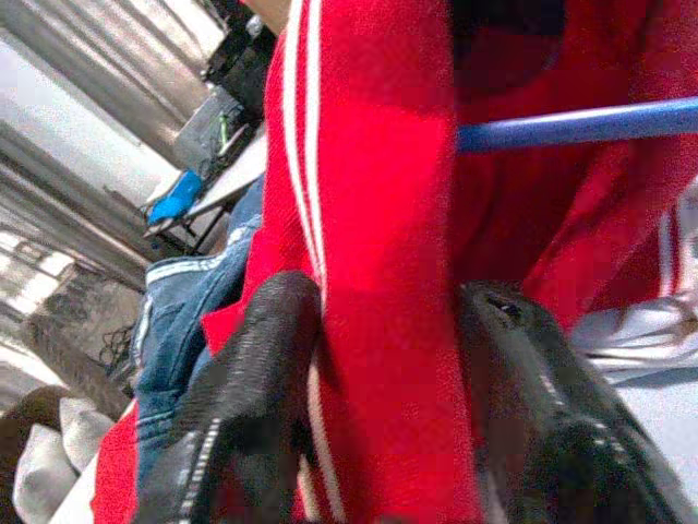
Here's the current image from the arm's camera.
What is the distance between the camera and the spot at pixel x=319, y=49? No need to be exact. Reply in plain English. The range from the camera to the spot at pixel x=319, y=49 is 9 cm.
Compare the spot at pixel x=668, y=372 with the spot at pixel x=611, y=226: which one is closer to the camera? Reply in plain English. Between the spot at pixel x=668, y=372 and the spot at pixel x=611, y=226, the one more in the foreground is the spot at pixel x=611, y=226.
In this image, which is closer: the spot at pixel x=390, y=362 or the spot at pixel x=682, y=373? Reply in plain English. Comparing the spot at pixel x=390, y=362 with the spot at pixel x=682, y=373, the nearer to the camera is the spot at pixel x=390, y=362.
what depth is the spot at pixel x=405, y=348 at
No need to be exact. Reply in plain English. The spot at pixel x=405, y=348 appears at a camera distance of 9 cm.
